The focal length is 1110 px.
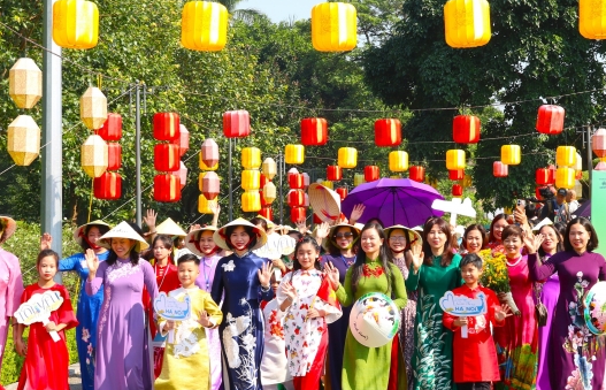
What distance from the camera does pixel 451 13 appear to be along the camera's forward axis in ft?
43.2

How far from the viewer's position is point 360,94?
50.0 metres

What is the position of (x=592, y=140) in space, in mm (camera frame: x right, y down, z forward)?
(6522, -1217, 24879)

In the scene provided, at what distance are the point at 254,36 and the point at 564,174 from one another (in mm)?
30563

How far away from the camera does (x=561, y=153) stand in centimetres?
2535

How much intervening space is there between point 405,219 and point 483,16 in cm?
334

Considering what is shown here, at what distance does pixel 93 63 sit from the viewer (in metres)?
23.2

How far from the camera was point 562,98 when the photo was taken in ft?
99.1

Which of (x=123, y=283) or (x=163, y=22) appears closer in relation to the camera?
(x=123, y=283)

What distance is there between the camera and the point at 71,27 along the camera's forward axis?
38.8 feet

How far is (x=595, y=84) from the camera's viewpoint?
101 feet

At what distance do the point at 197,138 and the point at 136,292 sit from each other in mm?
25262

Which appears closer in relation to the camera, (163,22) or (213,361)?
(213,361)

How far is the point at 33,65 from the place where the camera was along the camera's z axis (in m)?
12.1

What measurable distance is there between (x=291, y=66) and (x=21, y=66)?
40.3 meters

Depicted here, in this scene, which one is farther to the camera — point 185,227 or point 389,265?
point 185,227

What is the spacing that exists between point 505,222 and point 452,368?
2483mm

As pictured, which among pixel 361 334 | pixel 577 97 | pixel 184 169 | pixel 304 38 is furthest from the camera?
pixel 304 38

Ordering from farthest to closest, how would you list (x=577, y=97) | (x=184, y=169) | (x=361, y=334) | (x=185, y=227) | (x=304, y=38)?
(x=304, y=38)
(x=185, y=227)
(x=577, y=97)
(x=184, y=169)
(x=361, y=334)

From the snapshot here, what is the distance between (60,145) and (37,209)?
19.8 m

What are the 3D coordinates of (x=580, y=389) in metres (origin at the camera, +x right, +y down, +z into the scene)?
(2.10, 1.47, 8.35)

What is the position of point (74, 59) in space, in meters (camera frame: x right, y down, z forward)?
(-4.63, -2.75, 22.49)

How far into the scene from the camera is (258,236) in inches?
348
